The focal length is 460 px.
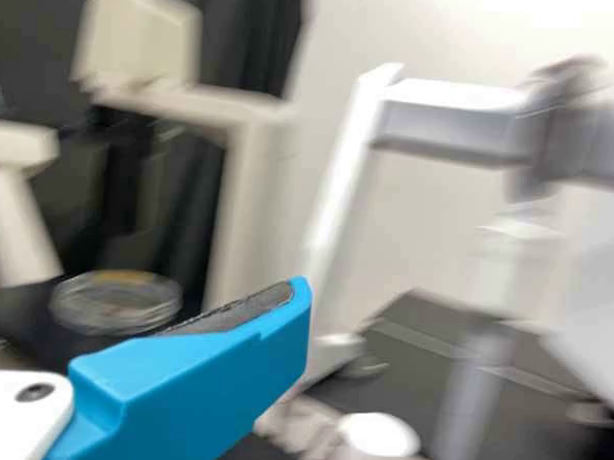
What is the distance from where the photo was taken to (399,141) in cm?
36.1

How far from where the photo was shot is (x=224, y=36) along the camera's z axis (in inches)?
39.00

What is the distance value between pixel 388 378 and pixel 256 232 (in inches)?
8.38

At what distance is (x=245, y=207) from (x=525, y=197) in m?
0.179

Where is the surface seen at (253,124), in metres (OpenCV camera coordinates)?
(-0.036, -0.071, 0.310)

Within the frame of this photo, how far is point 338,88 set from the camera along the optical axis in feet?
3.593

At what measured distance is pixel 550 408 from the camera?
44.0 cm

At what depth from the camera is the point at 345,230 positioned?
372 mm

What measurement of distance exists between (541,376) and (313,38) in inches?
35.40

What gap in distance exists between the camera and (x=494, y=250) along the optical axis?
28.7cm

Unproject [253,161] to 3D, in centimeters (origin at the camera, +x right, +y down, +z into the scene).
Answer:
(-3.7, -4.7, 31.5)

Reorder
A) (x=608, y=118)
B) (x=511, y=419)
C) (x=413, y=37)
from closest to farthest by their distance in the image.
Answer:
(x=608, y=118) < (x=511, y=419) < (x=413, y=37)

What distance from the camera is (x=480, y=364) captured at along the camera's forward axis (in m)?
0.294

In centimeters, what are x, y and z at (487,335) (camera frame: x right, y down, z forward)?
(11.1, 6.5, 29.1)

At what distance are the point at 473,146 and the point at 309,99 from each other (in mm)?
856

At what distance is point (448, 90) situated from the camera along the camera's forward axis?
346 mm

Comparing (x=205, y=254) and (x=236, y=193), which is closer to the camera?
(x=236, y=193)

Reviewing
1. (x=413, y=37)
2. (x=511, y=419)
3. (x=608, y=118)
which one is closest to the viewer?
(x=608, y=118)

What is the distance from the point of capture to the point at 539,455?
0.352 metres

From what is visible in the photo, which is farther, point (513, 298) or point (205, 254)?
point (205, 254)

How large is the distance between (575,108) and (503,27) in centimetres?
77.7

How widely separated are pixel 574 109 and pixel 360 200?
0.163 metres

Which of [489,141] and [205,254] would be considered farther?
[205,254]
